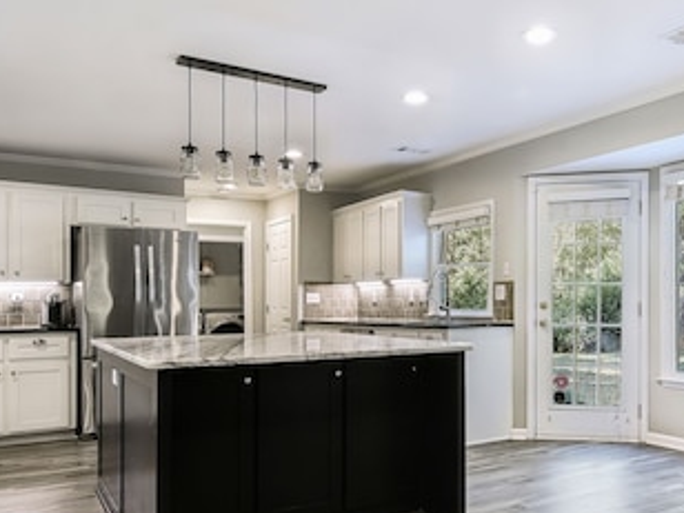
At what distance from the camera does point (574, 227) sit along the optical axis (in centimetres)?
516

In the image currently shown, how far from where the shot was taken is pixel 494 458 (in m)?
4.53

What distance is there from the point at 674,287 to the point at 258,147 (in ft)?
11.6

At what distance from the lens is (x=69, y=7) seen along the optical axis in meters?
3.36

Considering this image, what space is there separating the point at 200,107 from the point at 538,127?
2.44 m

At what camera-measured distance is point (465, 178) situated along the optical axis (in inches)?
241

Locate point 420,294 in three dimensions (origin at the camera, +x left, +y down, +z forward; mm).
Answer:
(-822, 384, 6757)

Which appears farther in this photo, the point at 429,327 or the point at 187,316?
the point at 187,316

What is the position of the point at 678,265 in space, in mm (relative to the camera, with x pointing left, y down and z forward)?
(-2477, 56, 4643)

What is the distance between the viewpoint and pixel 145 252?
6.17m

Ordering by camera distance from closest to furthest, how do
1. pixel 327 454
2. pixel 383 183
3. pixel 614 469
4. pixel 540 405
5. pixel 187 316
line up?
pixel 327 454, pixel 614 469, pixel 540 405, pixel 187 316, pixel 383 183

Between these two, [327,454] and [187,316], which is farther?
[187,316]

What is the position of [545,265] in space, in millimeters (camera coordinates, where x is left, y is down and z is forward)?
(-1642, 68, 5235)

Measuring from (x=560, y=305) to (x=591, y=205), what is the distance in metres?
0.82

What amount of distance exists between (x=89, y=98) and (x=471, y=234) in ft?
10.5

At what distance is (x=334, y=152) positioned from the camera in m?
6.15

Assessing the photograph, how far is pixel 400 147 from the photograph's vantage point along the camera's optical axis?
19.5ft

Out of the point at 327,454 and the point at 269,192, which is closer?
the point at 327,454

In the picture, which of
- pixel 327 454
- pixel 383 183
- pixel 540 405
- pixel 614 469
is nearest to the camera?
pixel 327 454

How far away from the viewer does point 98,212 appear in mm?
6472

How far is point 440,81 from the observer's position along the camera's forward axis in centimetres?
414

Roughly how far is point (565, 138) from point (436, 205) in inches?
72.1

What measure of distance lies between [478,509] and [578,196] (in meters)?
2.74
